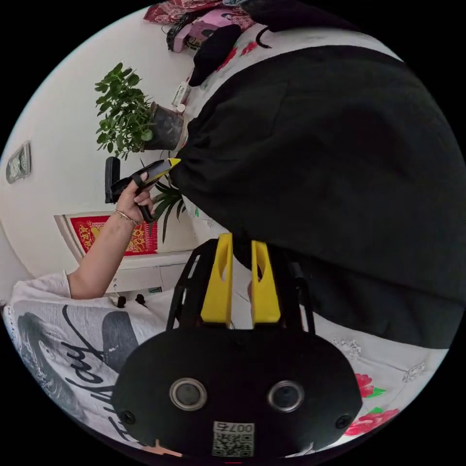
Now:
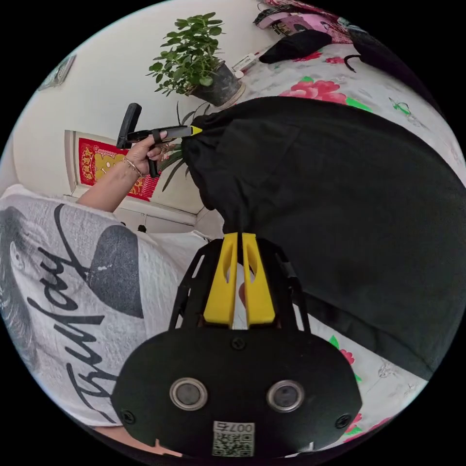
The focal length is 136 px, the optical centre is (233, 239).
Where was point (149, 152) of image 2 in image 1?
moved
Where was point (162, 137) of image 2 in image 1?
moved
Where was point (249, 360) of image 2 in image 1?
on the gripper
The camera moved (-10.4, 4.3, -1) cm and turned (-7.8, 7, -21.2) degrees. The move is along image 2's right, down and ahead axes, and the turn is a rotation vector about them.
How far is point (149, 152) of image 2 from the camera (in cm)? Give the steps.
Match in image 1: it moved, so can't triangulate
Depth ≈ 24.3 cm
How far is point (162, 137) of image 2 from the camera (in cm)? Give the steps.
Match in image 1: it moved, so can't triangulate
Depth ≈ 23.1 cm
